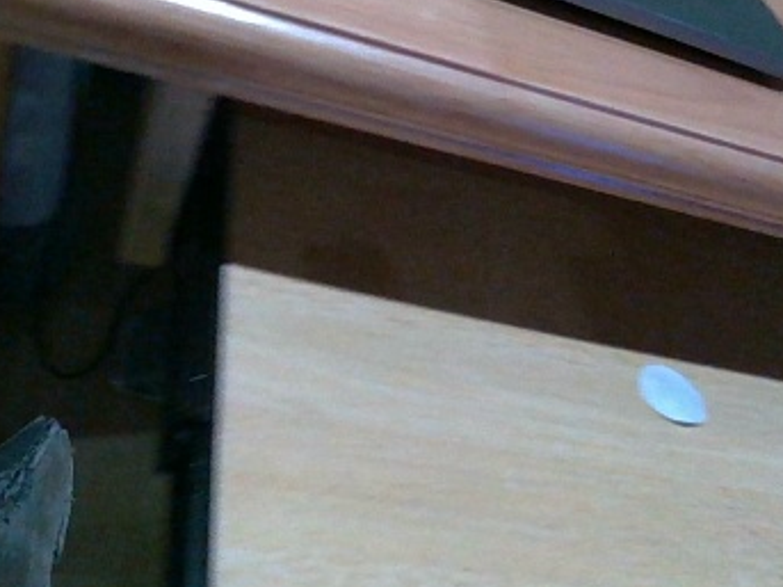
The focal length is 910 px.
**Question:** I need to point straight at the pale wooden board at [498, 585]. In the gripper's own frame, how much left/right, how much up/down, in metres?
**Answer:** right: 0.027 m, down: 0.110 m

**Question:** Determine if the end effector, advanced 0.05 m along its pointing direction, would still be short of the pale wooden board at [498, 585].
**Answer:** yes

